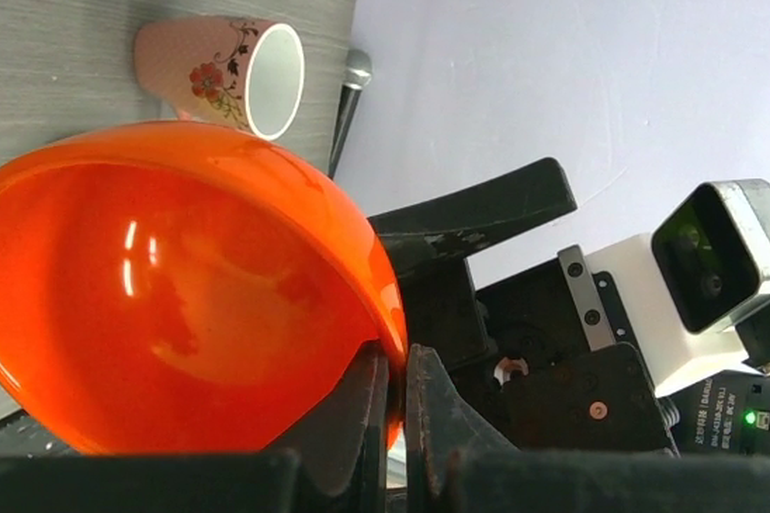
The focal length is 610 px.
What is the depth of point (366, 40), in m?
0.818
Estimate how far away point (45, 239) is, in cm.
15.7
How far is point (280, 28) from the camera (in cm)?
42.1
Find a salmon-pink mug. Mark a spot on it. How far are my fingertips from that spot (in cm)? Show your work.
Where the fingertips would meet: pixel (390, 346), depth ~ 14.9 cm
Salmon-pink mug: pixel (224, 69), depth ~ 39.8 cm
Forward = object depth - fingertip depth = 39.8 - 14.9 = 24.9 cm
Right of the fingertips ~ -11.5 cm
Down from the fingertips ~ -15.1 cm
Distance = sqrt(forward**2 + right**2 + down**2) = sqrt(24.9**2 + (-11.5)**2 + (-15.1)**2) = 31.3 cm
